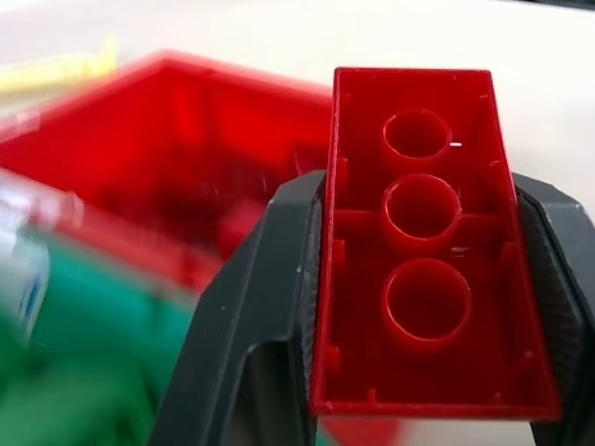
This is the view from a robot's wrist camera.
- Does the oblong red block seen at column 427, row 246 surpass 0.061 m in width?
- no
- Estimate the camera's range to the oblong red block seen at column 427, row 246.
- about 8.2 cm
